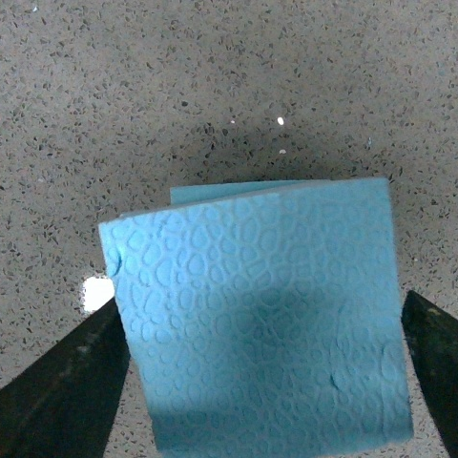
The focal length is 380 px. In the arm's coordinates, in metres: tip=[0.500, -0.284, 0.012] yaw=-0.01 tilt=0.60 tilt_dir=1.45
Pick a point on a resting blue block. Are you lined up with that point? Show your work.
Resting blue block: at (260, 300)
Spot straight below the gripper: (263, 314)
Error right in the image ≈ -0.005 m
Error up in the image ≈ 0.006 m
Image right, in the arm's axes = (cos(yaw), sin(yaw)) = (cos(-0.01), sin(-0.01)) = (1.000, -0.010)
Image up, in the arm's axes = (-sin(yaw), cos(yaw)) = (0.010, 1.000)
Move = error right · image right + error up · image up = -0.005 · (1.000, -0.010) + 0.006 · (0.010, 1.000) = (-0.005, 0.006) m
Goal = tip + move = (0.500, -0.284) + (-0.005, 0.006) = (0.495, -0.278) m
Distance to move = √((-0.005)² + 0.006²) = 0.008 m
Lined up (within 0.02 m)? 0.008 < 0.02, so yes
